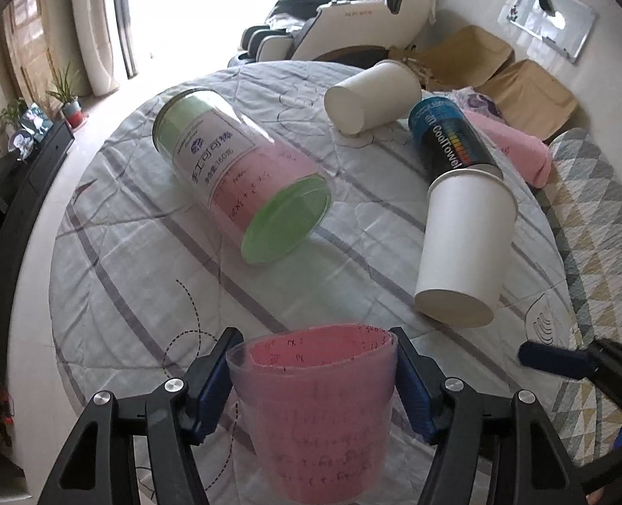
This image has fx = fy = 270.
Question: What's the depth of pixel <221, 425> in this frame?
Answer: Maybe 11.5cm.

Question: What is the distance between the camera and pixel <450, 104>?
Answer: 21.9cm from the camera.

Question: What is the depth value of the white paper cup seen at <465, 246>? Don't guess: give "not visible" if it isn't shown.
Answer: The camera is 13.3cm from the white paper cup seen at <465, 246>.

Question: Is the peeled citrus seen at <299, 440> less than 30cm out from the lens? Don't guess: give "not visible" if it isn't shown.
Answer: not visible

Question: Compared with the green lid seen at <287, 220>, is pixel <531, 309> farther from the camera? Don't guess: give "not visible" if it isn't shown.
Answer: Yes.

